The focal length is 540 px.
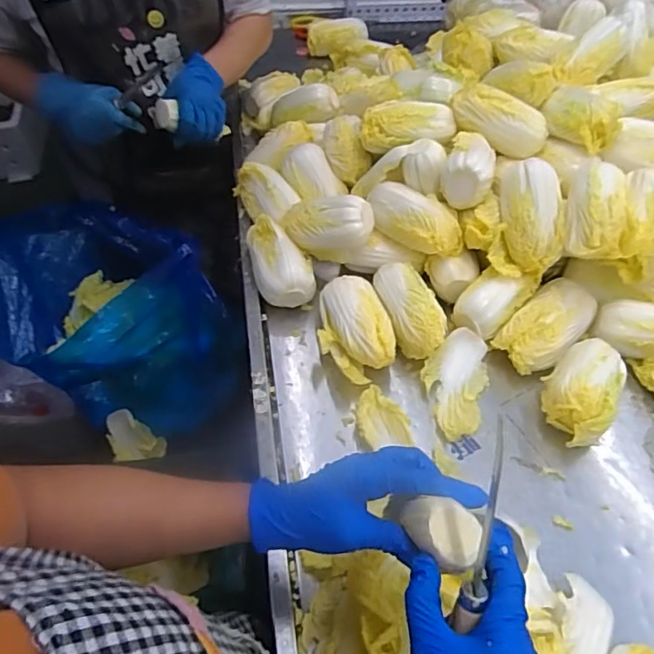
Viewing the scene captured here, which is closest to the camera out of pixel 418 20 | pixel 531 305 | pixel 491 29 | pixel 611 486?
pixel 611 486

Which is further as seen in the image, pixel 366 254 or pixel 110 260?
pixel 110 260

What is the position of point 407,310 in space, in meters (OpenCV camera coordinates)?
(0.104, -0.021, 0.688)

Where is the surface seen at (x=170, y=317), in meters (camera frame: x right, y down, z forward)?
(-0.278, -0.017, 0.948)

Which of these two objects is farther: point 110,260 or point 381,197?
point 110,260

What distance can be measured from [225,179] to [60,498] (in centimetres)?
75.4

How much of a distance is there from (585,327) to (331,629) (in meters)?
0.495

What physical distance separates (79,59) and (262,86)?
1.218 ft

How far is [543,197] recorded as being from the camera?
677 mm

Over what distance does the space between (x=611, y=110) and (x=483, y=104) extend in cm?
16.9

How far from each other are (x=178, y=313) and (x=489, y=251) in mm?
544

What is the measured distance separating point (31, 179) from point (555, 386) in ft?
8.376

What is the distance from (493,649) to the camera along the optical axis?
1.005ft

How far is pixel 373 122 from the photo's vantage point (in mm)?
769

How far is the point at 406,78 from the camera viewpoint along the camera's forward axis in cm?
91.6

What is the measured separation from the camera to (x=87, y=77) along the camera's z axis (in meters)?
0.837

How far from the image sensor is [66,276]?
1029 mm

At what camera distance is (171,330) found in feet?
3.125

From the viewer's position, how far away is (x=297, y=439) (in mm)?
638

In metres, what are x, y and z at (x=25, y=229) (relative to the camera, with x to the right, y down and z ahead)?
(-0.550, -0.178, 0.977)

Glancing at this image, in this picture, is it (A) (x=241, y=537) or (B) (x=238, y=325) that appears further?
(B) (x=238, y=325)

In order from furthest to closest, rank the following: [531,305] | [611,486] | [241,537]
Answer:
[531,305], [611,486], [241,537]

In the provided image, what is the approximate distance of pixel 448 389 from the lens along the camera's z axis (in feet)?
2.255
